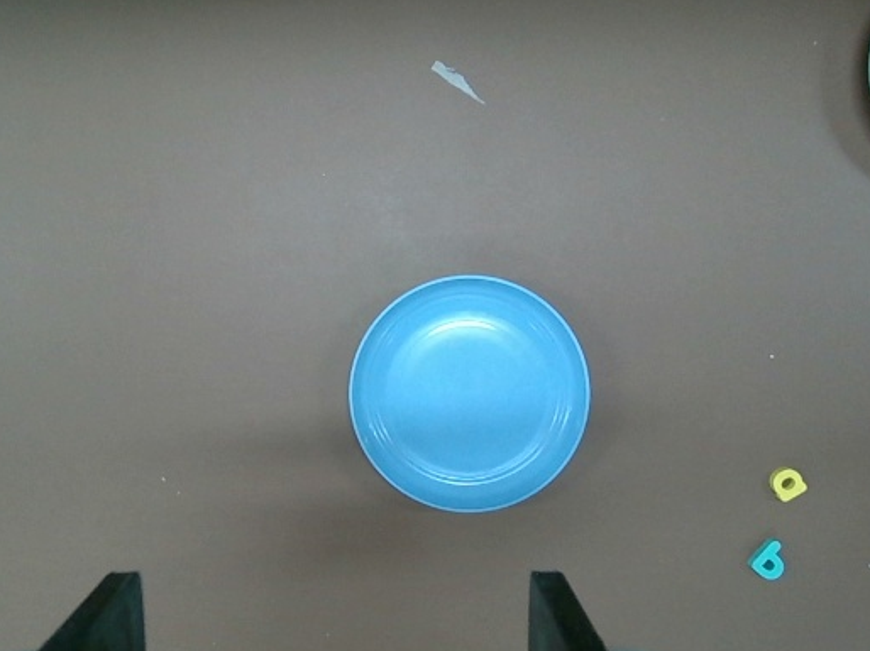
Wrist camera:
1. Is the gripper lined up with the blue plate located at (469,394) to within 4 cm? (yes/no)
No.
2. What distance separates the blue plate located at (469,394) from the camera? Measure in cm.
About 55.9 cm.
